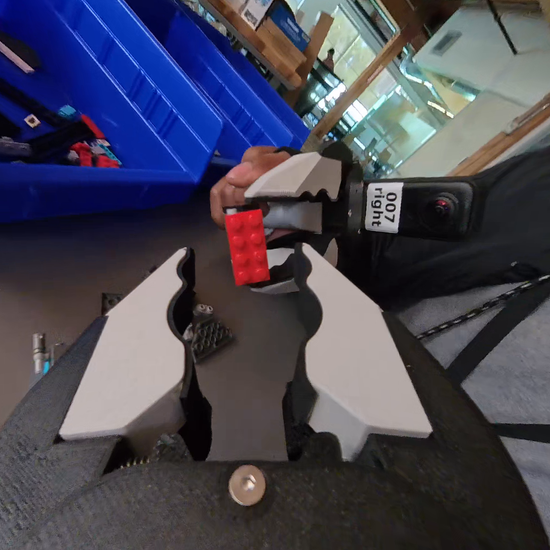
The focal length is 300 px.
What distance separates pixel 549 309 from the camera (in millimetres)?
271

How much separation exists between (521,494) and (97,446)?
78 mm

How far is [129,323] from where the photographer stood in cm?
8.5

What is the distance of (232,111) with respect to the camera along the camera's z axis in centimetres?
45.3

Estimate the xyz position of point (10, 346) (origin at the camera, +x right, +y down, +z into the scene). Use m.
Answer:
(-0.131, 0.035, 0.136)

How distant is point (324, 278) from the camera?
0.11m

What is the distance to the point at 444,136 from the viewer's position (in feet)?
15.11

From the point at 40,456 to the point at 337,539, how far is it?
0.180ft

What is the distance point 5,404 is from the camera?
0.12m

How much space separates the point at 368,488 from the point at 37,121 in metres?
0.31

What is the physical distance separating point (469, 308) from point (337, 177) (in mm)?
202

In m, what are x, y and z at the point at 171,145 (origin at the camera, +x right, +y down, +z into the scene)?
(-0.094, -0.115, 0.263)

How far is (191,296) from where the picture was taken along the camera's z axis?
0.10 metres

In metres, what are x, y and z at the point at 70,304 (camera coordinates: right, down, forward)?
(-0.124, 0.018, 0.169)

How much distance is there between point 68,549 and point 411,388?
7.1cm

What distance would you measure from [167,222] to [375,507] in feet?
0.92

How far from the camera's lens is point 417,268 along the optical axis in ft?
1.20

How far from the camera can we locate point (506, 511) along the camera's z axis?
54 mm
